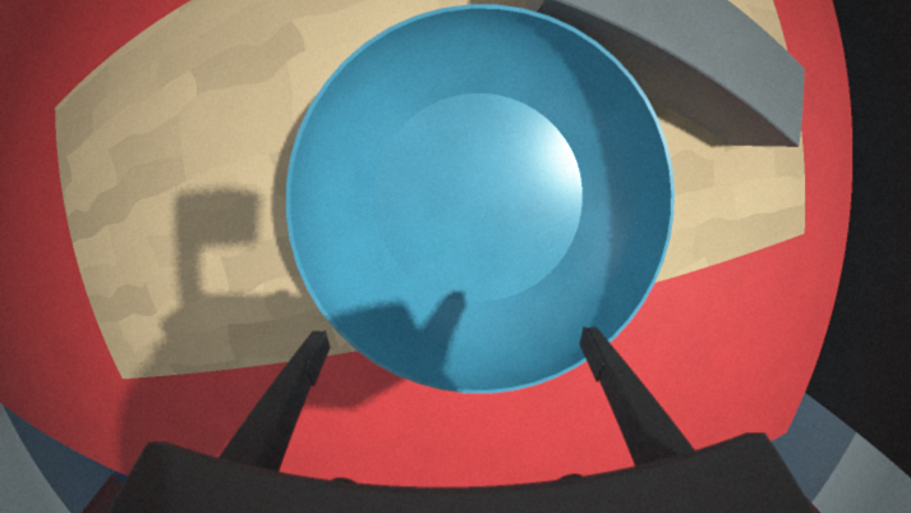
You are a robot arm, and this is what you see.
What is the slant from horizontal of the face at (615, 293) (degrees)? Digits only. 66
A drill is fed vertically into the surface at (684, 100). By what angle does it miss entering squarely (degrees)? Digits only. 90
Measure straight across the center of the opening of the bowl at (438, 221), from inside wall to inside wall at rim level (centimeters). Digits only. 14.9
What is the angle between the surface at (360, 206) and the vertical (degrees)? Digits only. 46
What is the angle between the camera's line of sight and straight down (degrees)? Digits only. 14
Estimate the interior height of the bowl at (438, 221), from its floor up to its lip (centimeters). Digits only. 4.0
